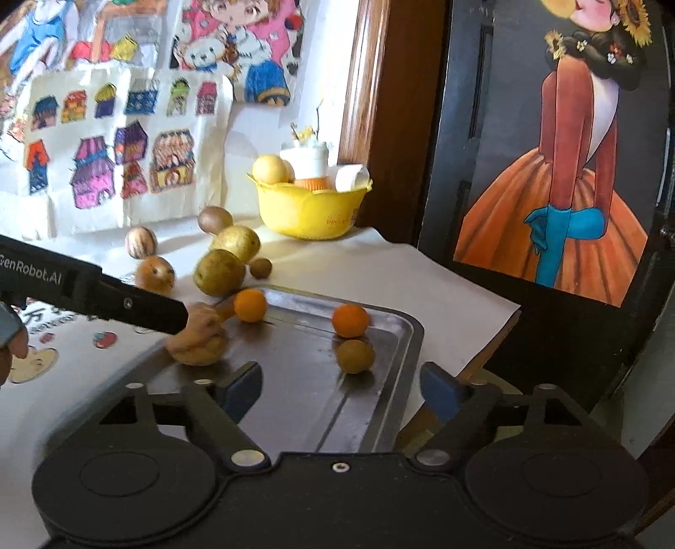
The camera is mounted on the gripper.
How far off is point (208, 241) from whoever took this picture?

48.2cm

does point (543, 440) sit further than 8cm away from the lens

no

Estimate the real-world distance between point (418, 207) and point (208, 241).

50.7cm

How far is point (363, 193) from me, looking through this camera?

50.0cm

